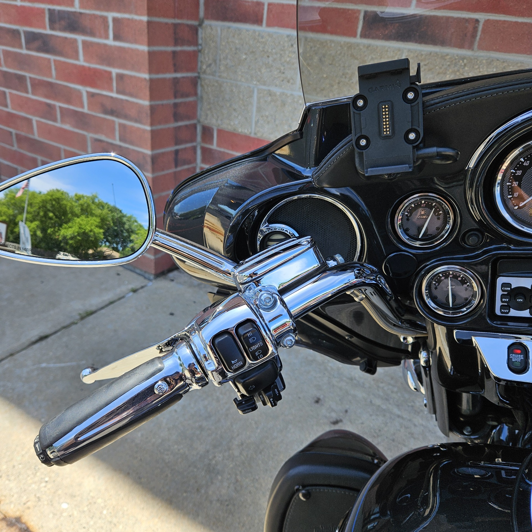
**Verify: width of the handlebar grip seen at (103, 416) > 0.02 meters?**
Yes

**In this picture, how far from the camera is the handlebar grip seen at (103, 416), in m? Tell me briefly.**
About 0.552 meters.

